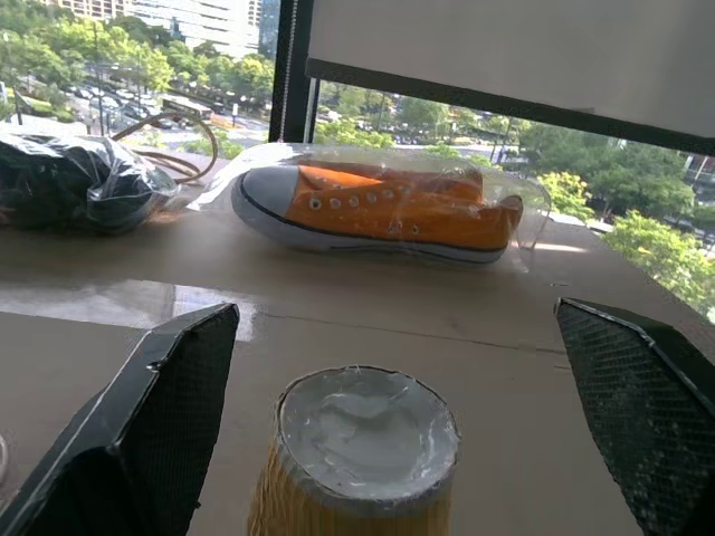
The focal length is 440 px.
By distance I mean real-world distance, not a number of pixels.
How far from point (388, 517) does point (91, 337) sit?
0.21m

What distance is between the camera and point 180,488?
2.75 inches

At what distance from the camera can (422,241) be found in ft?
1.29

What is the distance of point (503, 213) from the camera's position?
1.270 ft

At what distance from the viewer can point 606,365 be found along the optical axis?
81 millimetres

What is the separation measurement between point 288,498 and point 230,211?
1.109 feet

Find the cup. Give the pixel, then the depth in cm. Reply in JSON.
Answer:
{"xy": [364, 447], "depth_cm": 11.1}

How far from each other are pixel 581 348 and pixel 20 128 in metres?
0.43

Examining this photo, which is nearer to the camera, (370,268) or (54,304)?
(54,304)

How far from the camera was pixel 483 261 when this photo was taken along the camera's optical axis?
0.41 m

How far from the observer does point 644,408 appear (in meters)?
0.07

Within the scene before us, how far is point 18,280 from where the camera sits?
0.28m

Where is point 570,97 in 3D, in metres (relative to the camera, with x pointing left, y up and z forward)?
(-0.371, 0.290, 0.743)

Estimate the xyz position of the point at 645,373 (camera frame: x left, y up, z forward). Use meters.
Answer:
(-0.047, -0.017, 0.071)

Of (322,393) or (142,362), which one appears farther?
(322,393)

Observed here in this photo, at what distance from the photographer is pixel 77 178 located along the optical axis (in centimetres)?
33.6

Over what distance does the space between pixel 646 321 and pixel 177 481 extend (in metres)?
0.08

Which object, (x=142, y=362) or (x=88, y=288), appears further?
(x=88, y=288)
